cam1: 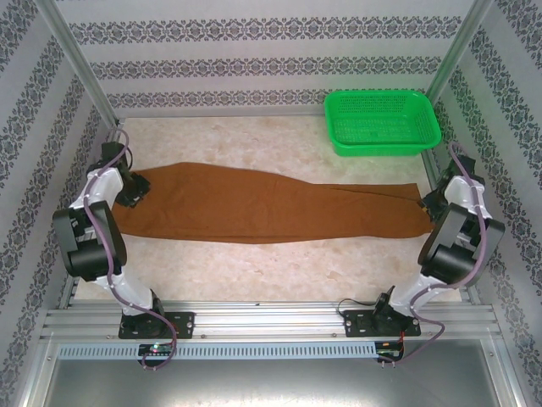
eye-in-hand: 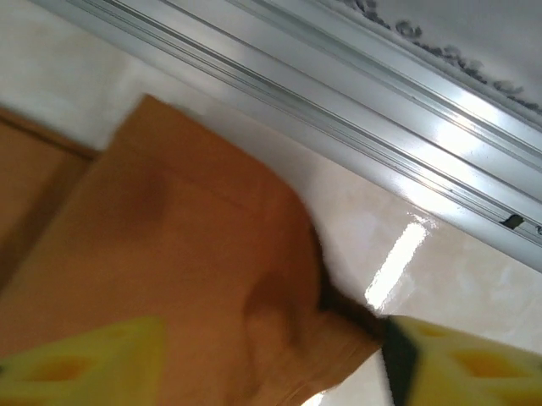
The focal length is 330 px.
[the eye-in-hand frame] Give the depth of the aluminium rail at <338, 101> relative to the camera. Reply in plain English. Depth: 0.15 metres.
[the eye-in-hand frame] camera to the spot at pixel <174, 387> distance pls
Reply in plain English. Roughly 0.13 metres from the viewpoint.
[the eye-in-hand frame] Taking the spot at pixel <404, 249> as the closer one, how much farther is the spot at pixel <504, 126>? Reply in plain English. Looks like 0.03 metres.
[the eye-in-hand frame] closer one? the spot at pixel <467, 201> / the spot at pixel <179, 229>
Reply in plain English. The nearer one is the spot at pixel <179, 229>.
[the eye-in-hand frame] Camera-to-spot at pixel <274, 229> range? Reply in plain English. That's 0.14 metres.
